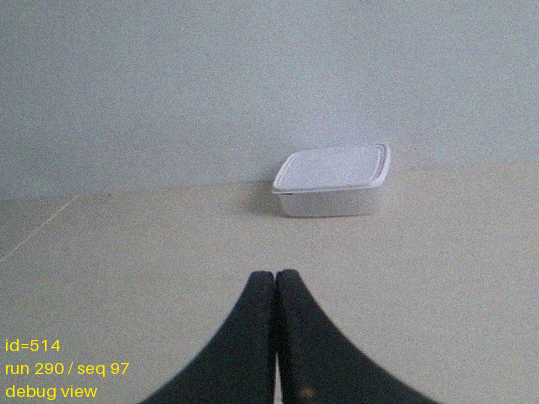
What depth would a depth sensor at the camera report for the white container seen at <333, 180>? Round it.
approx. 65 cm
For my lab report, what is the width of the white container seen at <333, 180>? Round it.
approx. 18 cm
